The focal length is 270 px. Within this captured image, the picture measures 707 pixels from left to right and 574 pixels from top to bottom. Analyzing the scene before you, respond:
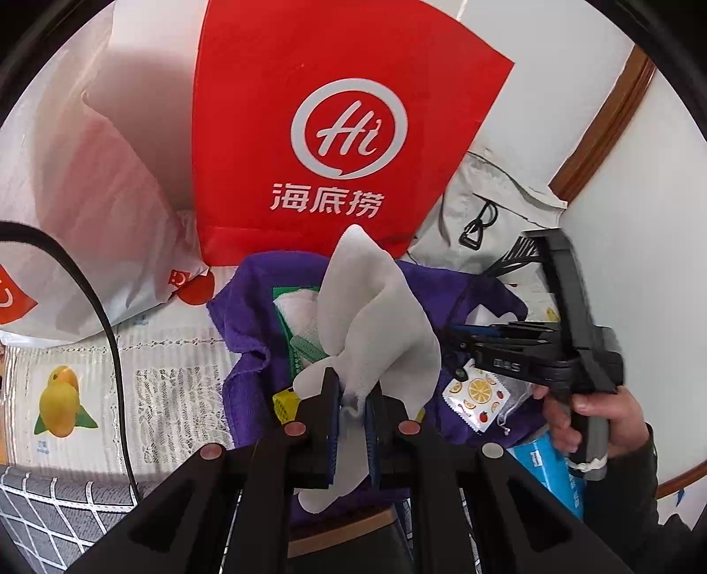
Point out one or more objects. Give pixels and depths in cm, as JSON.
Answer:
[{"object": "pale grey microfibre cloth", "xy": [376, 318], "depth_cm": 9.8}, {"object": "stiff glossy red paper bag", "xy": [335, 132], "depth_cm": 16.2}]

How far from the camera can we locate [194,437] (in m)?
0.17

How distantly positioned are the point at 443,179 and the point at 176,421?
30.9cm

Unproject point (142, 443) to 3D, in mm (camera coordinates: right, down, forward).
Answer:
(-157, 104, 143)

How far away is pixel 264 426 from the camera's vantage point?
0.531ft

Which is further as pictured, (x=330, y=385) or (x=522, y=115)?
(x=522, y=115)

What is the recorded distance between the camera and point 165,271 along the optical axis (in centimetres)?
20.0

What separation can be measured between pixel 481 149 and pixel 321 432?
1.031 feet

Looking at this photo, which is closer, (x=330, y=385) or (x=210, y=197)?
(x=330, y=385)

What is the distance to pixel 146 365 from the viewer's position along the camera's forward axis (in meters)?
0.18

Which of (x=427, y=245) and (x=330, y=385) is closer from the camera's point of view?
(x=330, y=385)

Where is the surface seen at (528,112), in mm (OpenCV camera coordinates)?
(321, -347, 307)

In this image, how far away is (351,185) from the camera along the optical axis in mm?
208

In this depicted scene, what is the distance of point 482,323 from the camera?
281 millimetres

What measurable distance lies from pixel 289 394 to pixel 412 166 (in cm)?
20.6

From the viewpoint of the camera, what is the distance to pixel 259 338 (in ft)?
0.62

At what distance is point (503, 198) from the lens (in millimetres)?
279

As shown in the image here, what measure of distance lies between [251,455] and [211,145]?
18.7cm
